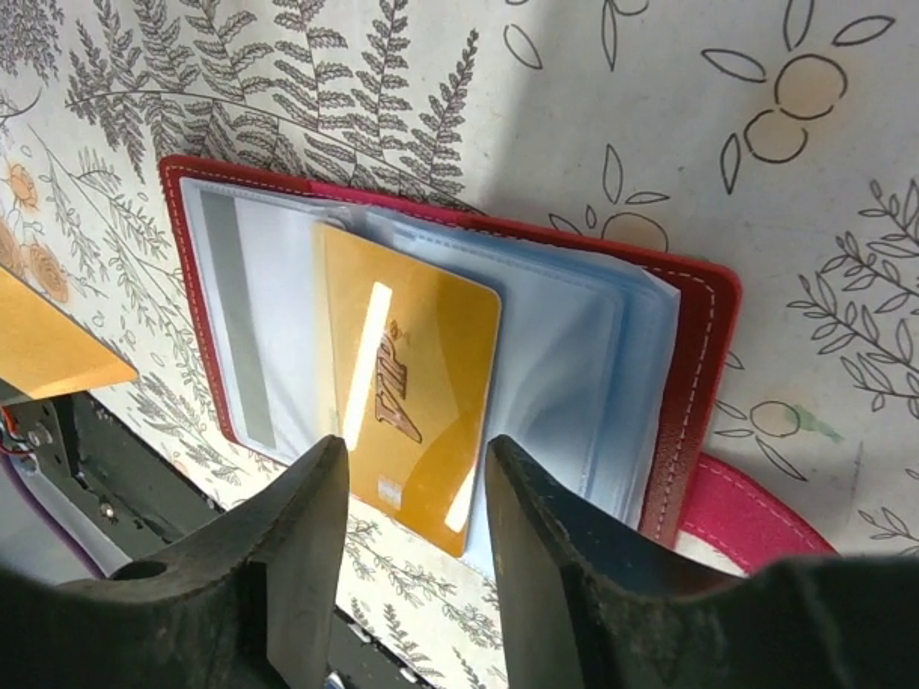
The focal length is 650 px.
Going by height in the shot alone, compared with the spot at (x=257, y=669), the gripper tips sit higher.
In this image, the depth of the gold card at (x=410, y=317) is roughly 6.1 inches.
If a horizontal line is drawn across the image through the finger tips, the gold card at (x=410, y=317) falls above it.
